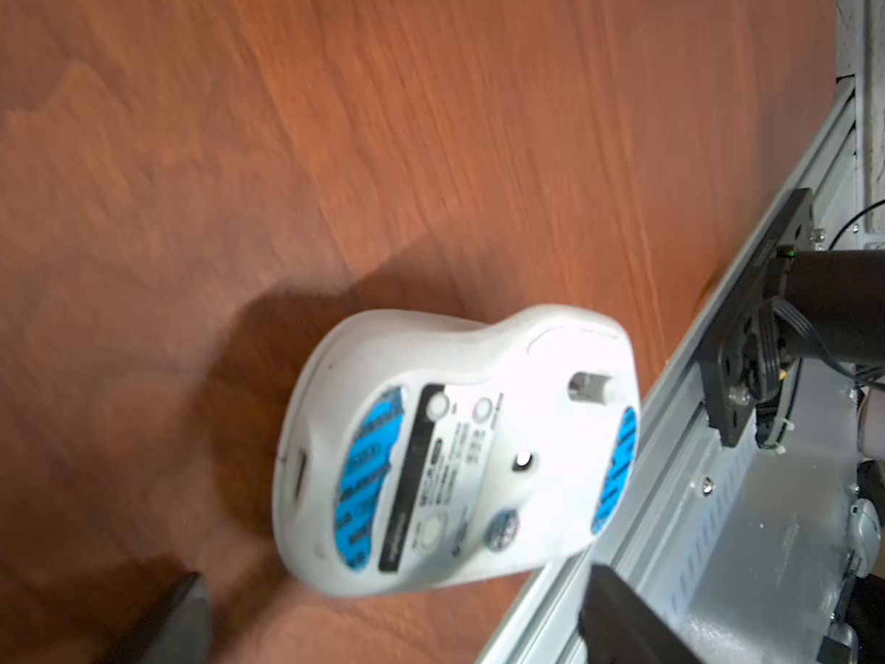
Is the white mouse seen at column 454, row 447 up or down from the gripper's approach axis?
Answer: Up
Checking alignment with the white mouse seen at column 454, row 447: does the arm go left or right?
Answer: Right
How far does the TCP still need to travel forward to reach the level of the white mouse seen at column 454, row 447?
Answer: ~11 millimeters
